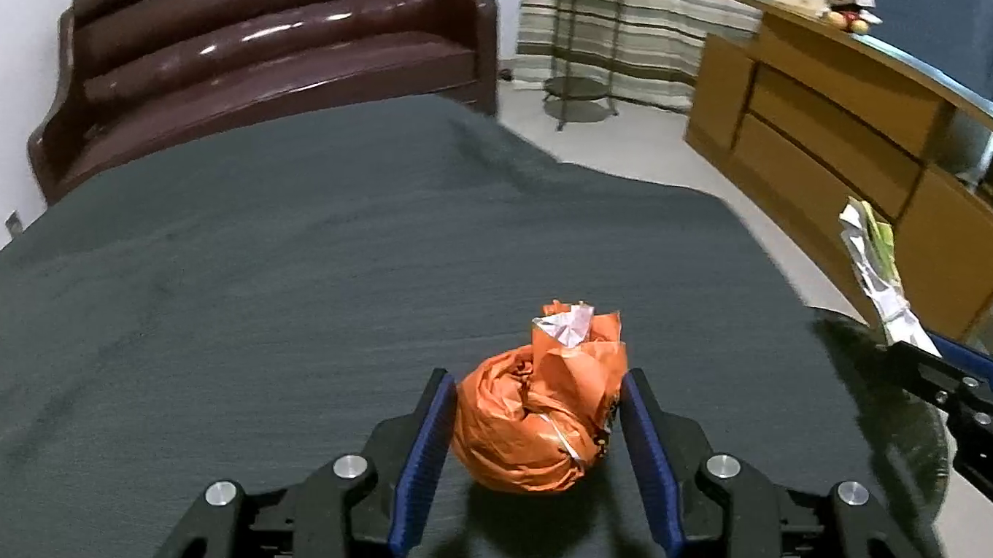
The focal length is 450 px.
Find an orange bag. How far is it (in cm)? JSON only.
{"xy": [533, 406], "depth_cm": 10.5}
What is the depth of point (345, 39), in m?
1.546
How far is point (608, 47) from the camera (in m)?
1.801
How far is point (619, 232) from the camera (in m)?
0.264
